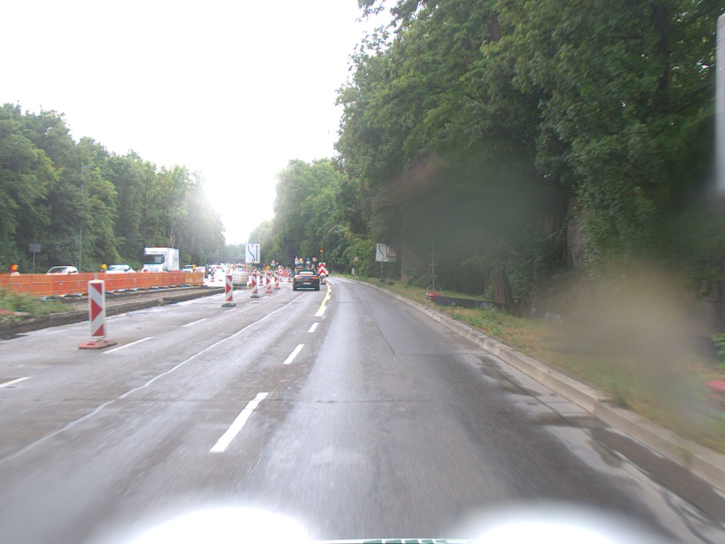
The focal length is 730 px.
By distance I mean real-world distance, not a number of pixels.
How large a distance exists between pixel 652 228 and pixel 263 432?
919 cm

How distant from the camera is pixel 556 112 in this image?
49.2 ft

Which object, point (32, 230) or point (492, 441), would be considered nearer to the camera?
point (492, 441)

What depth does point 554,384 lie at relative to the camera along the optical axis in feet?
32.2

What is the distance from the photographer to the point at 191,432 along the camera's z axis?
22.8 ft

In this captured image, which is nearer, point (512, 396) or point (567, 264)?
point (512, 396)

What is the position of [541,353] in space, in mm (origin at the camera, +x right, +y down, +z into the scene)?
(2969, 1294, 12049)

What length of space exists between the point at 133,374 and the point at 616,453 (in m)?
7.25

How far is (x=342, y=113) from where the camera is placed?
60.1m

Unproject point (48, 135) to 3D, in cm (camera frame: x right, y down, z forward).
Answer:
(-2672, -1104, 6295)

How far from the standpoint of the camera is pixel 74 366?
11810 millimetres

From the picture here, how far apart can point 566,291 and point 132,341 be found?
13.5 metres

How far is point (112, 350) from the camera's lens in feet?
47.1

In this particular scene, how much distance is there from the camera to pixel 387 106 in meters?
28.8

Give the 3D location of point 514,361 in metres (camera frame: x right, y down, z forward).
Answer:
(2.52, 1.40, 12.04)

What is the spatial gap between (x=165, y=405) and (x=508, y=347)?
668cm

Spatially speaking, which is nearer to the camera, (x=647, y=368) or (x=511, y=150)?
(x=647, y=368)

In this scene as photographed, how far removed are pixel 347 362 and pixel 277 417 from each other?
15.4 ft

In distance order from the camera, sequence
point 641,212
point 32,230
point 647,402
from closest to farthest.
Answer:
point 647,402 < point 641,212 < point 32,230

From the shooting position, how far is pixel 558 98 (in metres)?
14.6

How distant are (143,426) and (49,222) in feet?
189

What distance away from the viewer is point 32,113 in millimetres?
64898

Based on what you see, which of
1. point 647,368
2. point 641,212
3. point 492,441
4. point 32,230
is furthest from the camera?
point 32,230
